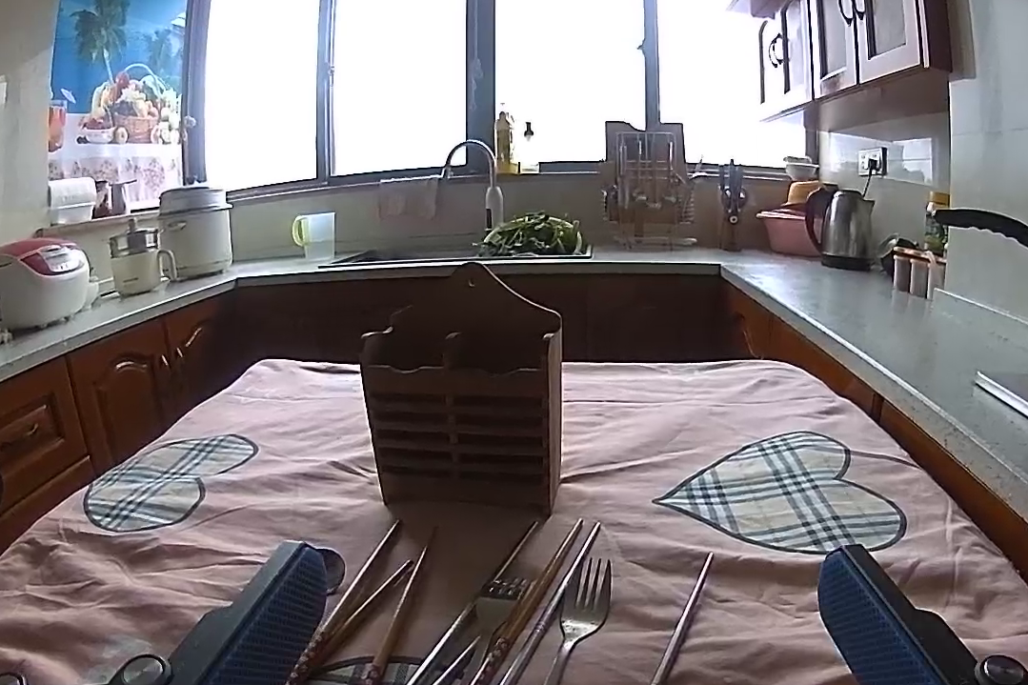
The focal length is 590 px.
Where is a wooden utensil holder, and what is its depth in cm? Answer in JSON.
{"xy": [465, 369], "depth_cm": 41.7}
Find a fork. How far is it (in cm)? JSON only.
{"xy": [587, 605], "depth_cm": 33.3}
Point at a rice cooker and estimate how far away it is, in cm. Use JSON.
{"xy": [195, 213], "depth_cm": 154.4}
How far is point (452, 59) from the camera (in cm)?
204.4
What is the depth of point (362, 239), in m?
2.036
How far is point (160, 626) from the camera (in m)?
0.275
